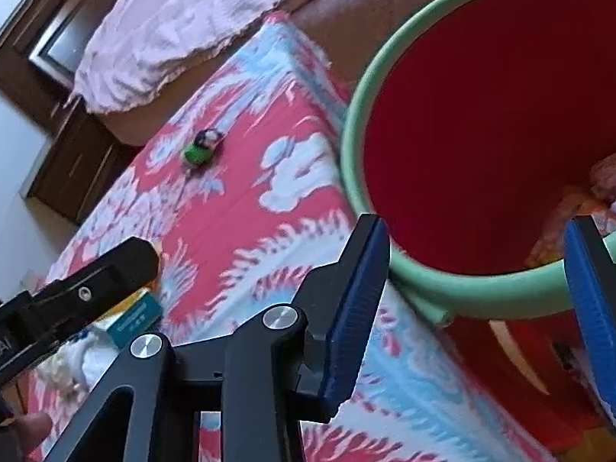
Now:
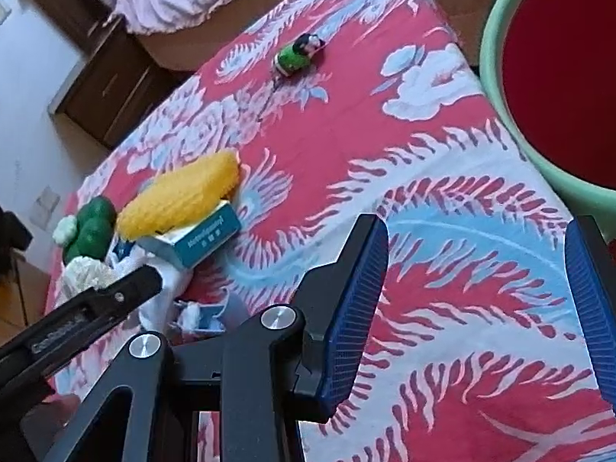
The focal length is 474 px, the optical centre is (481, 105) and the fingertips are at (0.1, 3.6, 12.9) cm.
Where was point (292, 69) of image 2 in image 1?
[198, 162]
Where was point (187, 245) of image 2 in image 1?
[117, 330]
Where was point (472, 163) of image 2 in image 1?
[318, 253]
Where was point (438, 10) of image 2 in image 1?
[315, 95]
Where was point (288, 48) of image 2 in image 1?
[192, 142]
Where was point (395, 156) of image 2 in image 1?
[266, 246]
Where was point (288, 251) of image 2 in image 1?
[194, 332]
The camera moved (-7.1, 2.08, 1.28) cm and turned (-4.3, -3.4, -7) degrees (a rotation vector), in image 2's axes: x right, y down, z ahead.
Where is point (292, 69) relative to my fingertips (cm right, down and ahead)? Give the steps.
In image 1: (198, 162)
Lens distortion: too large to triangulate
Depth by eye ≈ 33.6 cm
Right of the camera ≈ -14.2 cm
Down from the camera ≈ -2.7 cm
Offset = (right, down, depth) - fingertips = (-14.2, -2.7, 33.6) - (0.1, 3.6, 12.9) = (-14.3, -6.3, 20.7) cm
Would the fingertips close on that exact spot? no
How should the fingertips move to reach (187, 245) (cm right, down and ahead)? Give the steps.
In image 1: (117, 330)
Lens distortion: too large to triangulate
Depth by eye ≈ 22.4 cm
Right of the camera ≈ -16.8 cm
Down from the camera ≈ 8.0 cm
Offset = (right, down, depth) - fingertips = (-16.8, 8.0, 22.4) - (0.1, 3.6, 12.9) = (-16.9, 4.4, 9.5) cm
Would the fingertips close on that exact spot? no
